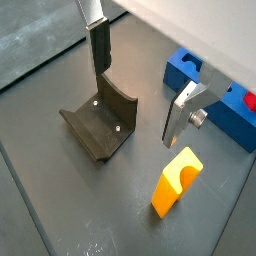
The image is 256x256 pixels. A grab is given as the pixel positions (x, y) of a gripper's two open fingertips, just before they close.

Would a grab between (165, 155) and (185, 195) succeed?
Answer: Yes

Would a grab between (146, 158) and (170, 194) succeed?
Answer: No

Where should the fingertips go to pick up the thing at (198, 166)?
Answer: [[149, 185], [203, 178]]

